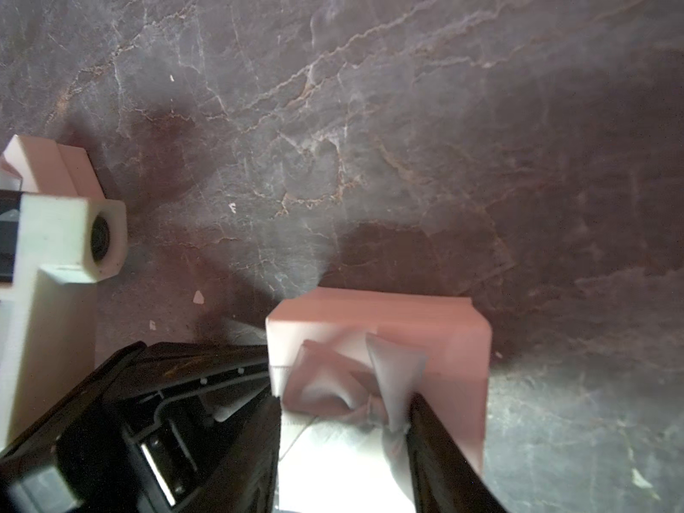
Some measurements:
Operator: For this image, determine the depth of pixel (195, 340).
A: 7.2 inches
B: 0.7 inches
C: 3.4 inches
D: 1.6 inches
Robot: A
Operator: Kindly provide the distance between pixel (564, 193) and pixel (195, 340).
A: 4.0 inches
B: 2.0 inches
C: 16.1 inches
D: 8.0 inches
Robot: D
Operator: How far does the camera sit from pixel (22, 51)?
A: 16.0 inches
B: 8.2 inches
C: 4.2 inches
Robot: B
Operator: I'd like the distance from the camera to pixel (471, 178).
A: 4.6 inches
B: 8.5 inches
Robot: A
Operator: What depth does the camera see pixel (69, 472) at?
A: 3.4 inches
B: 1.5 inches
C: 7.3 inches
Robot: A
